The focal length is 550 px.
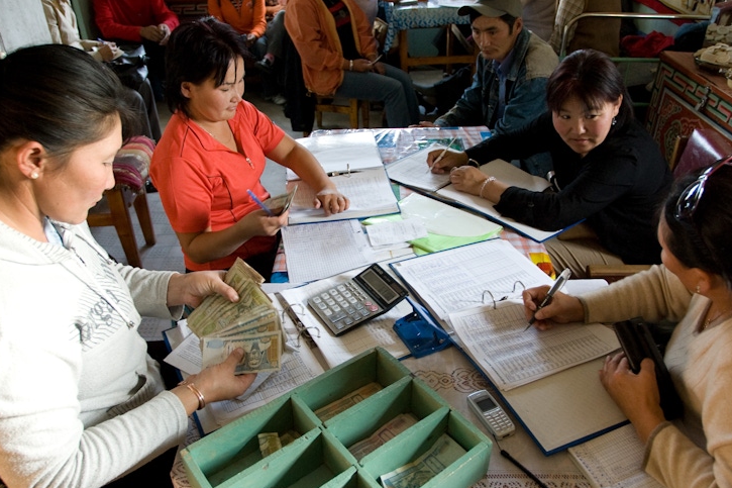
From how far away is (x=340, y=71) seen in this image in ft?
11.8

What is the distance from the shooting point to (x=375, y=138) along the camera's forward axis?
2.33 metres

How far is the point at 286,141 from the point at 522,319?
3.82 ft

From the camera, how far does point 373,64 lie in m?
3.73

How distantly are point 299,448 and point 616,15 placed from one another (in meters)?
3.25

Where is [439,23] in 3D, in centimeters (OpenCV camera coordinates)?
(57, -168, 424)

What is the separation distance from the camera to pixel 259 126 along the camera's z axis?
2030mm

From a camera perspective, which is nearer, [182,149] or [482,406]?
[482,406]

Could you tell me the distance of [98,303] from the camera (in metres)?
1.07

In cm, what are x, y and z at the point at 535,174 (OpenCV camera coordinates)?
(72, -29, 233)

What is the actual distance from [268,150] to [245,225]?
49 centimetres

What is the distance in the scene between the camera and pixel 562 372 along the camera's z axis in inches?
43.5

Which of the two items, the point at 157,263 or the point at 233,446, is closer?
the point at 233,446

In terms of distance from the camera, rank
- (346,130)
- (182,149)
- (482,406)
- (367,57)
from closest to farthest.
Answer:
(482,406) → (182,149) → (346,130) → (367,57)

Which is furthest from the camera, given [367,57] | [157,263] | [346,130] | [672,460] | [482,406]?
[367,57]

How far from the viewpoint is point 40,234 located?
102 cm

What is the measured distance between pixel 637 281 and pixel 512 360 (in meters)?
0.38

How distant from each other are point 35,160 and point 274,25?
4.18m

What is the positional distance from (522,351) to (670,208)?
16.0 inches

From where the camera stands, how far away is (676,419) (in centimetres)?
98

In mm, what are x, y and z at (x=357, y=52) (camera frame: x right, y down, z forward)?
(-52, -1298, 3767)

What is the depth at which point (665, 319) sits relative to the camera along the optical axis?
49.8 inches

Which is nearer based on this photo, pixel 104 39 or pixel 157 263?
pixel 157 263
